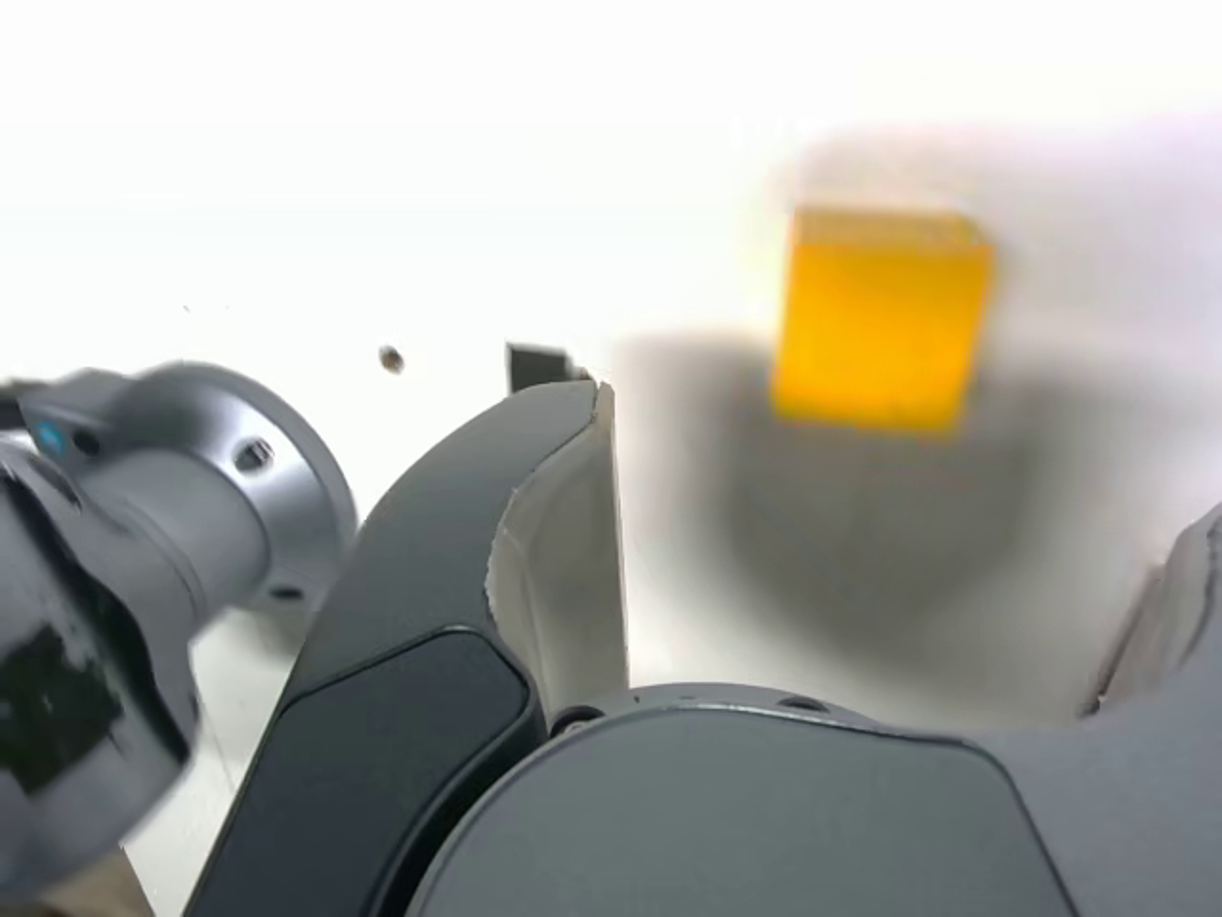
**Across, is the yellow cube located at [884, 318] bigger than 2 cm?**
yes

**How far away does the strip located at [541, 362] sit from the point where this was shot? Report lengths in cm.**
22.6 cm

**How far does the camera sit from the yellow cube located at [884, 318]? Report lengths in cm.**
15.6 cm

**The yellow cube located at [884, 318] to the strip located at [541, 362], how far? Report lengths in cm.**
10.5 cm

